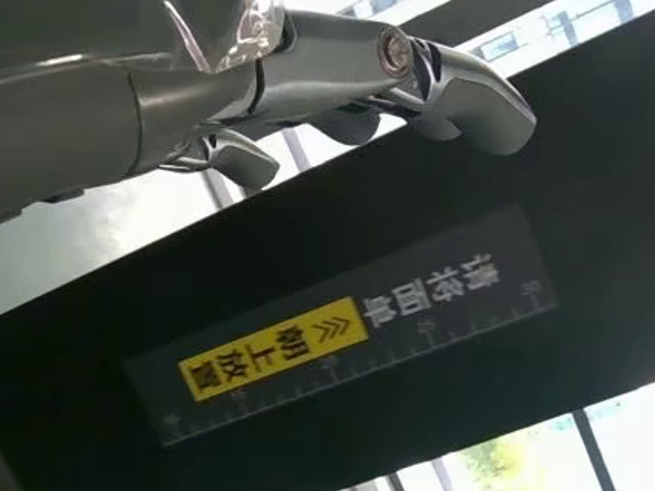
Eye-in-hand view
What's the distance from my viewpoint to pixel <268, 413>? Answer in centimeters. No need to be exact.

Pixel <268, 413> lies at roughly 31 cm from the camera.

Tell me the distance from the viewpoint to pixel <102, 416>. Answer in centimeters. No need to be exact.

From the viewpoint of this photo, pixel <102, 416> is 33 cm away.

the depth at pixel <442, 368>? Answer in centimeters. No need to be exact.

Pixel <442, 368> lies at roughly 29 cm from the camera.

